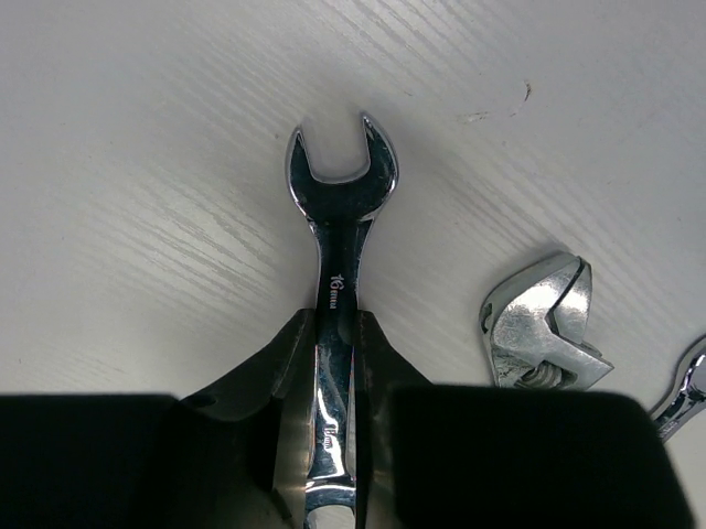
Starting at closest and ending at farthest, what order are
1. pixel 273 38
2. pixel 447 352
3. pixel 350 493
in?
pixel 273 38 < pixel 447 352 < pixel 350 493

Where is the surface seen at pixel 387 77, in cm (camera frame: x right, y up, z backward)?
(1.1, 5.4, -12.0)

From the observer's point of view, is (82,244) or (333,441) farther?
(333,441)

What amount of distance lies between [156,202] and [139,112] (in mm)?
26

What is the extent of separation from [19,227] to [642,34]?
7.53 inches

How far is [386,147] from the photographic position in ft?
0.409

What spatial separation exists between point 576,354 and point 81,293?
17.0 cm

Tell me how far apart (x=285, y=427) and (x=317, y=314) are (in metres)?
0.063

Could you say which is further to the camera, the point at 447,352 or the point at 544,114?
the point at 447,352

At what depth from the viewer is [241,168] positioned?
12.8cm

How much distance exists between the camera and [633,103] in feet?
0.409

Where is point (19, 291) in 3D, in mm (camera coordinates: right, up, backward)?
(-109, -7, -141)

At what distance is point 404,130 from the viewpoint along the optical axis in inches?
4.94

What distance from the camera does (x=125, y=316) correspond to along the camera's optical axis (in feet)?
0.479

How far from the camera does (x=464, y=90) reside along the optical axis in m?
0.122

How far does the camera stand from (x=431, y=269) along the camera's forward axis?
0.470ft

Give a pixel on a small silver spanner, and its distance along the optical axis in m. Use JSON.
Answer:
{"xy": [339, 198], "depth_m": 0.128}

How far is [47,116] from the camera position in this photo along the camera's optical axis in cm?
12.0
